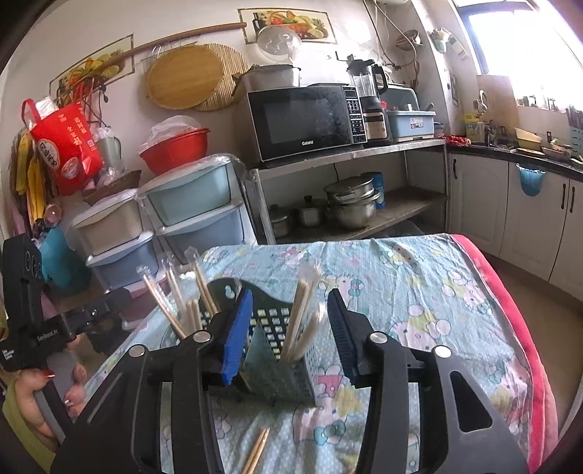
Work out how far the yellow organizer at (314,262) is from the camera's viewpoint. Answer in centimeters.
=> I don't see any yellow organizer in this image.
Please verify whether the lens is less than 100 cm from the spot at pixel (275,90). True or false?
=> True.
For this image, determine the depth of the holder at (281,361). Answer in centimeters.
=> Approx. 18.7 cm.
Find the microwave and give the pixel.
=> (302,122)
